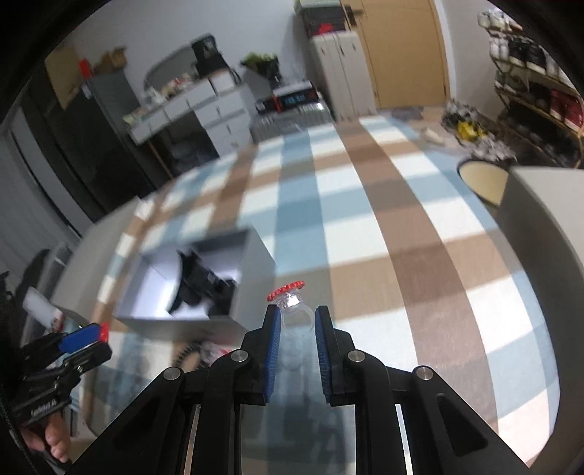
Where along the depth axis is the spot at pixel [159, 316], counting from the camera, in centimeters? It's 25.5 centimeters away.
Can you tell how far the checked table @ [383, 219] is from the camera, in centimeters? Somewhere near 24.9 centimeters.
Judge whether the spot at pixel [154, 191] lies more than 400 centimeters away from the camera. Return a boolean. false
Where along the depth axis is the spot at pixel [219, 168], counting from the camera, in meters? Approximately 0.508 meters.
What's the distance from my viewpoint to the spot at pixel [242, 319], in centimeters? Approximately 16.1 centimeters.
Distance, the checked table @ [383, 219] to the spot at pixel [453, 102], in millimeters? About 1934 millimeters apart.
